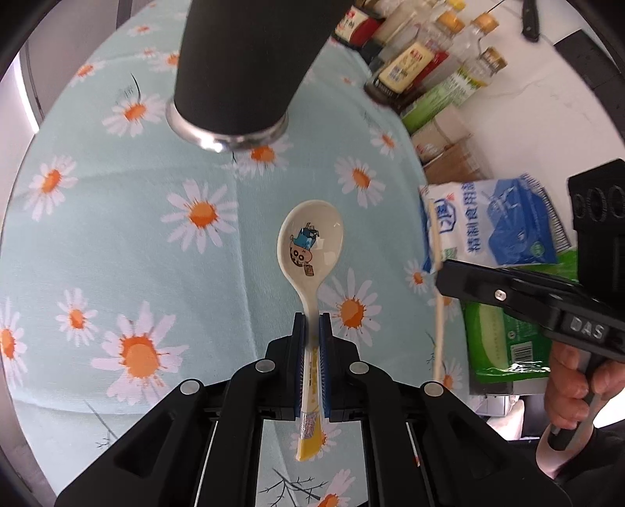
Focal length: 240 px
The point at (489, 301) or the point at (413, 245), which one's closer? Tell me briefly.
Going with the point at (489, 301).

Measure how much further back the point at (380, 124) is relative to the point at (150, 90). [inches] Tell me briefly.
5.3 inches more distance.

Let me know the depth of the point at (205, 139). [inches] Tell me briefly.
Depth: 6.4 inches.

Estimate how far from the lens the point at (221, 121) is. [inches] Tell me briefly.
About 6.0 inches.

